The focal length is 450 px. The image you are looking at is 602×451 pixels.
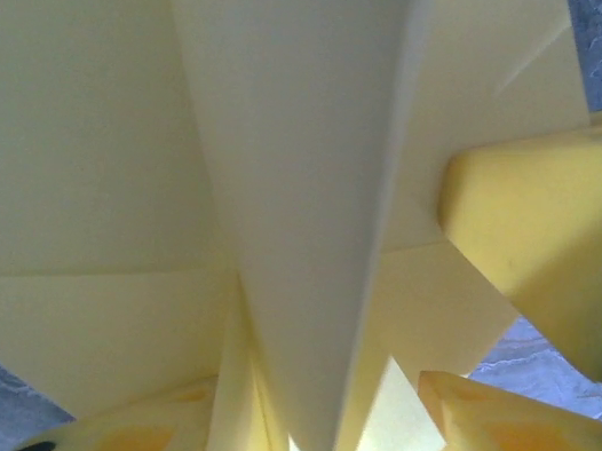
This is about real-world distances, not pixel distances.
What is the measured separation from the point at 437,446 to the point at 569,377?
0.104 meters

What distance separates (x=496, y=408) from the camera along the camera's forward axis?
71 millimetres

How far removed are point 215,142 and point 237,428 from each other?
0.055 m

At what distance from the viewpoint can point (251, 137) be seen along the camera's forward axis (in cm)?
8.7

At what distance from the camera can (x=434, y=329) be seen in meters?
0.104

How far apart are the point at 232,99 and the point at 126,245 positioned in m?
0.034

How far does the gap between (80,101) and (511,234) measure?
0.075m

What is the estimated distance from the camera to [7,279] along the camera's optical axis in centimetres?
8.1

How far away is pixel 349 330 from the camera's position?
0.296 ft

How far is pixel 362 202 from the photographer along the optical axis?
0.099 m

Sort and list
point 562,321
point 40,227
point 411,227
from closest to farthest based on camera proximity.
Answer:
point 562,321 < point 40,227 < point 411,227

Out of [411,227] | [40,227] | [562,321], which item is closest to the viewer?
[562,321]

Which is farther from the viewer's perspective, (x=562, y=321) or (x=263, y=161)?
(x=263, y=161)

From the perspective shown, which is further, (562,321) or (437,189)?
(437,189)

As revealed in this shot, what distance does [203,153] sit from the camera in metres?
0.087

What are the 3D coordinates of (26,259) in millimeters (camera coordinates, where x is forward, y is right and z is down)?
(81, -49, 6)

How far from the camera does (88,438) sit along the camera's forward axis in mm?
66

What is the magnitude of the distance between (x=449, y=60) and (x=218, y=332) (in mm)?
77

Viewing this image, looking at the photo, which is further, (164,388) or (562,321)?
(164,388)

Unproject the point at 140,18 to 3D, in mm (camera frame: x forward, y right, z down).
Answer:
(77, -27, -35)

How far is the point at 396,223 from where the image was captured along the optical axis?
102 mm

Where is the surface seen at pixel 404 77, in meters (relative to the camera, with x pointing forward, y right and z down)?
(0.097, 0.023, -0.032)
